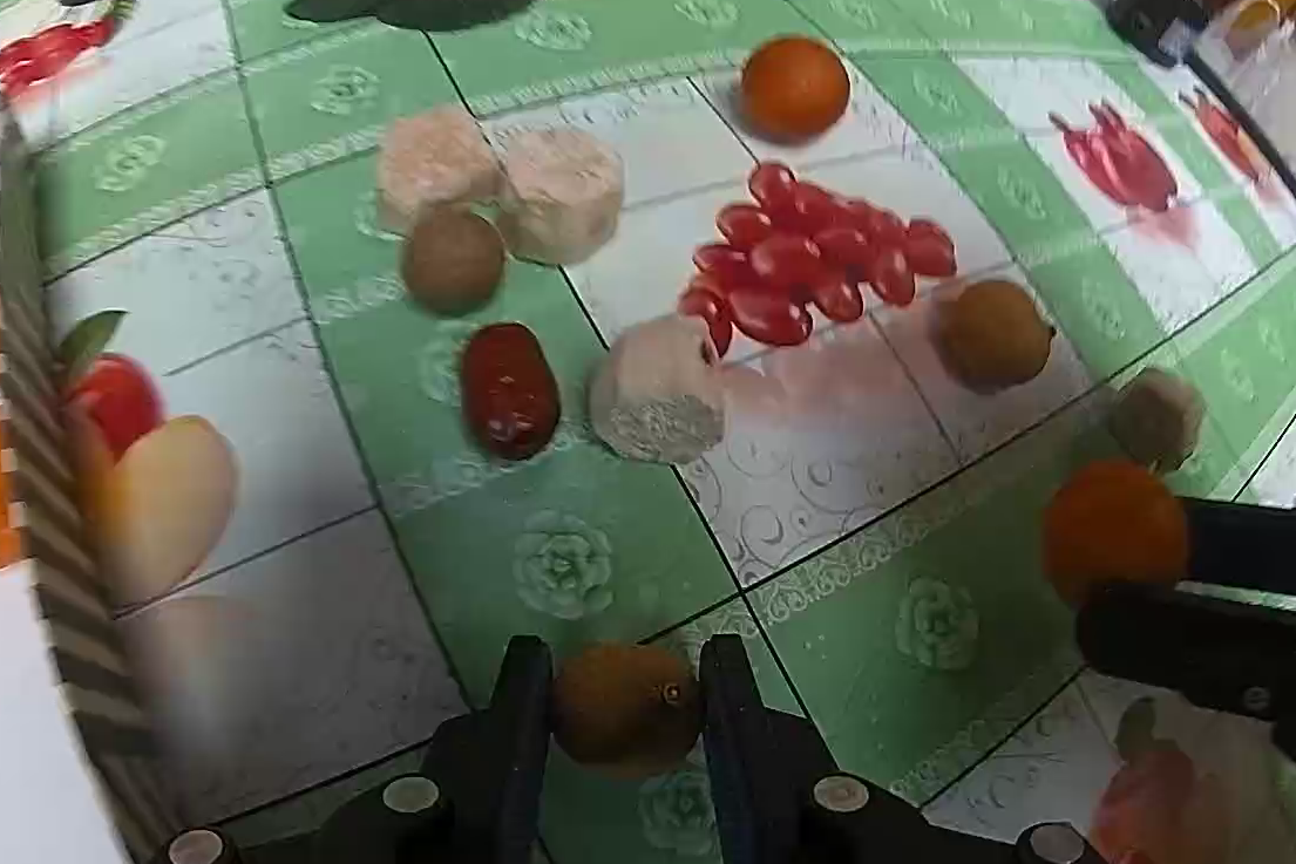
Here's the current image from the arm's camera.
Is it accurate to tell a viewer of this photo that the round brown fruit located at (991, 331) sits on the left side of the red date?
no
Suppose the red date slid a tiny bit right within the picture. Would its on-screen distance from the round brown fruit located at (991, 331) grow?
no
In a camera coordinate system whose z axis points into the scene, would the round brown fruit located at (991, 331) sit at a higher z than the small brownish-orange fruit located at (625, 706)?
yes
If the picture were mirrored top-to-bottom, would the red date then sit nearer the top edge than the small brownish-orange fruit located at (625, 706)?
no
